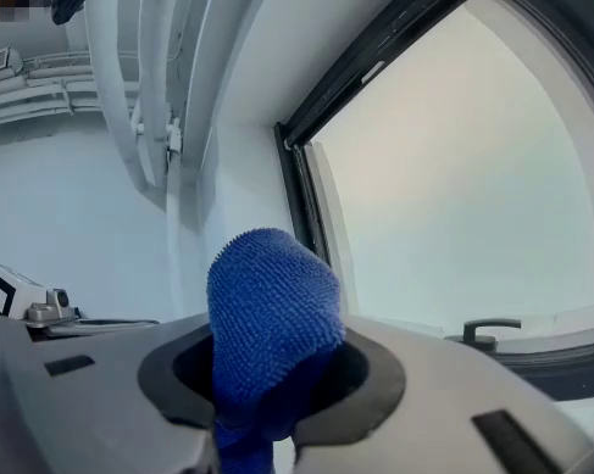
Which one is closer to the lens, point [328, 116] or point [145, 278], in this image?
point [328, 116]

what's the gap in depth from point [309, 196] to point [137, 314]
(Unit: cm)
42.8

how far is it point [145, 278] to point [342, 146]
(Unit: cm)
161.0

